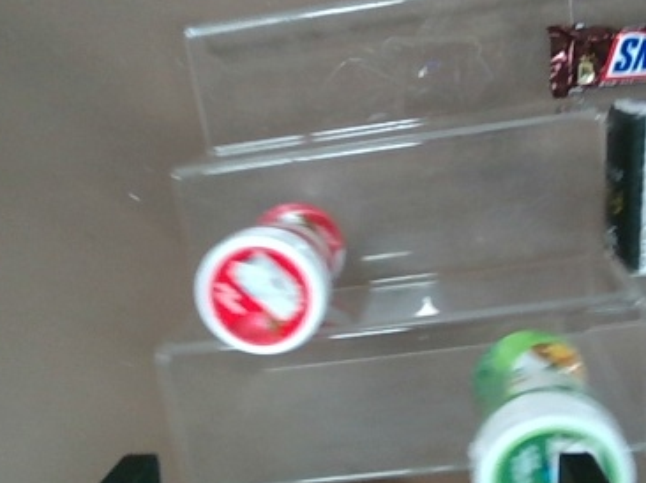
Q: So is the spot at (636,73) further from the camera than 90 cm, would you say?
A: no
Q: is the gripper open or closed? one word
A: Open
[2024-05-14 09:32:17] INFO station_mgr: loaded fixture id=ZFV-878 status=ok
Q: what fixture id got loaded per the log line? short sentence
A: The loaded fixture id is ZFV-878.
Q: What is the distance between the camera and the spot at (39,147)? (in cm)
A: 48.8 cm
Q: Measure the straight-line distance from the red gum at pixel (265,282) to the spot at (495,164). (in cm)
A: 20.5 cm
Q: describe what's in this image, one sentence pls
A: A slightly blurry view of a clear tiered stand holding a red container and a green container with white lids, a partly visible brown candy bar wrapper and a dark item at the right edge.
